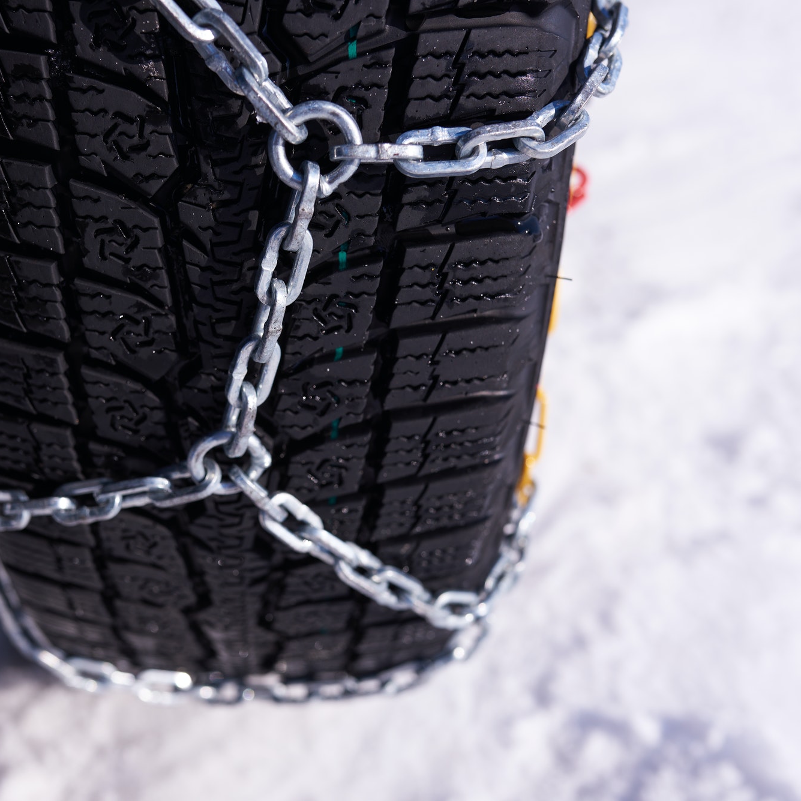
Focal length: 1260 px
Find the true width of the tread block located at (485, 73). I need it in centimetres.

2.6

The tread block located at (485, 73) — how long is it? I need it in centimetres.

4.8

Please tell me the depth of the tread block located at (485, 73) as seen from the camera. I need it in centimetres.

36.7

